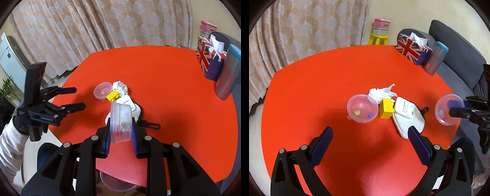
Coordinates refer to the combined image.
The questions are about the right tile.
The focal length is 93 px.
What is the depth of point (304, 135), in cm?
14.2
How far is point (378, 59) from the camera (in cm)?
33.1
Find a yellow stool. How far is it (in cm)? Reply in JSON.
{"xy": [378, 38], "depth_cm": 120.2}
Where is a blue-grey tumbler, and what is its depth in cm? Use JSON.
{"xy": [435, 58], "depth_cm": 28.7}
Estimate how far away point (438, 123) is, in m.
0.206
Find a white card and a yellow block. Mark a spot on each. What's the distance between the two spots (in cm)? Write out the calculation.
White card: pixel (405, 108), depth ≈ 18.8 cm
Yellow block: pixel (386, 110), depth ≈ 17.0 cm
Difference across the image ≈ 4.7 cm
Depth difference = 18.8 - 17.0 = 1.8 cm
Distance = sqrt(difference across the image^2 + depth difference^2) = sqrt(4.7^2 + 1.8^2) = 5.0 cm
